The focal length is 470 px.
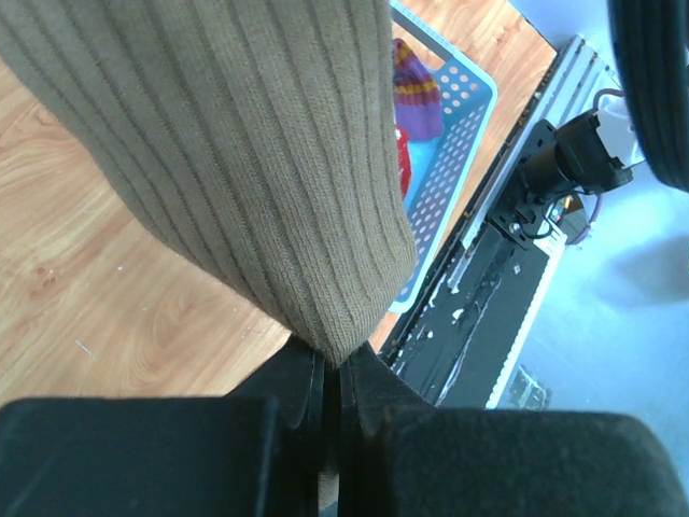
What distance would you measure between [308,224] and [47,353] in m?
0.35

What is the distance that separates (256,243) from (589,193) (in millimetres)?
538

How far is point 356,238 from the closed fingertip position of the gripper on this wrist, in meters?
0.06

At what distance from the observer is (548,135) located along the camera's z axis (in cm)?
64.7

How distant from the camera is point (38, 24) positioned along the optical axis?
72 millimetres

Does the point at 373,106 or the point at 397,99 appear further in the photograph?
the point at 397,99

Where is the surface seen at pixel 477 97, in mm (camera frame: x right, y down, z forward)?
(147, -178, 519)

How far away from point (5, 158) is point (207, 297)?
0.20 m

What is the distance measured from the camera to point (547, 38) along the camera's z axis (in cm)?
78.5

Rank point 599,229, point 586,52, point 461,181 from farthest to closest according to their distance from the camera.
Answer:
1. point 586,52
2. point 599,229
3. point 461,181

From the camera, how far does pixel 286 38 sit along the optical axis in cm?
7.2

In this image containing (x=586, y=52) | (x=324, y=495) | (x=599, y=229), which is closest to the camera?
(x=324, y=495)

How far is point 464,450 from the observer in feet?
0.10

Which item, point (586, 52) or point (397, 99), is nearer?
point (397, 99)

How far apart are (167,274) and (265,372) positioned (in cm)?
33.9

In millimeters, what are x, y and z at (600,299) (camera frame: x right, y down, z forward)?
(339, 55, 622)

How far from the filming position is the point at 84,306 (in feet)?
1.21

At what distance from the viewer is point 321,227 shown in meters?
0.09

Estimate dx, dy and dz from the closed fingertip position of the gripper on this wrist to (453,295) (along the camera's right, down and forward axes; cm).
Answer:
(12.7, 2.2, 37.6)

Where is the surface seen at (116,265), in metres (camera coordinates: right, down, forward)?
(-0.192, 0.006, 0.386)

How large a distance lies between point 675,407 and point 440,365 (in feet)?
1.26

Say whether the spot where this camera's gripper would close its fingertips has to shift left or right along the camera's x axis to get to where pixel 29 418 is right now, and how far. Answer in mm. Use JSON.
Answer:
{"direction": "left", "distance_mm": 18}

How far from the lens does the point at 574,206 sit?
25.17 inches

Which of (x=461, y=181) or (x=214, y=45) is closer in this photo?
(x=214, y=45)

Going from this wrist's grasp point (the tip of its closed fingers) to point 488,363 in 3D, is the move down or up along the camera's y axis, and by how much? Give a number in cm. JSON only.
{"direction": "down", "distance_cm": 9.7}

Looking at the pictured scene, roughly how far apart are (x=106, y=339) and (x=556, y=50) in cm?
80.8

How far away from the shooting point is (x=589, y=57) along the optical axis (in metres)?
0.76
